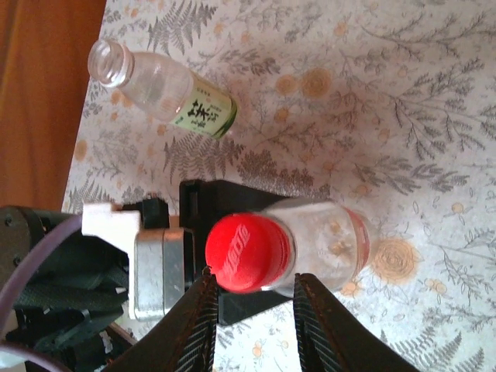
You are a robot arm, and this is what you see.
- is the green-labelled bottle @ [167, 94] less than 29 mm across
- No.
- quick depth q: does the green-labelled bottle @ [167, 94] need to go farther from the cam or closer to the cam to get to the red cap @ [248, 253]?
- Closer.
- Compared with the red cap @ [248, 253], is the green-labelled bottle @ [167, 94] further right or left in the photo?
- Left.
